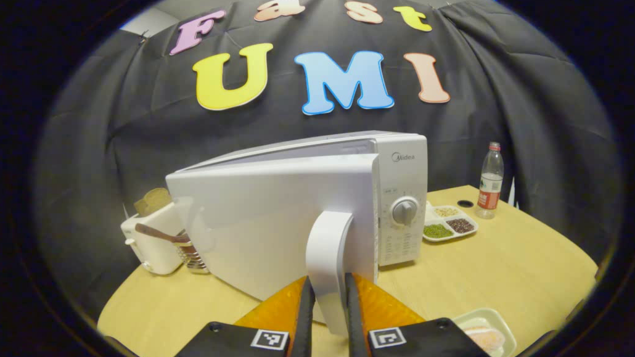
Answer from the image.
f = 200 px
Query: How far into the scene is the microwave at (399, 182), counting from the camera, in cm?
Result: 27.5 centimeters
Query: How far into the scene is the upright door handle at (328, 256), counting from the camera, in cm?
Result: 10.9 centimeters
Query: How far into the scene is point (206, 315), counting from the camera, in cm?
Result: 23.4 centimeters
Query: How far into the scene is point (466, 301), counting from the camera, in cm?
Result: 18.6 centimeters
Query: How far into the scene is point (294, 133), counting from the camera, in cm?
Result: 71.1 centimeters
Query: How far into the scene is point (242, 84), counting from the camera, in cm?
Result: 65.0 centimeters
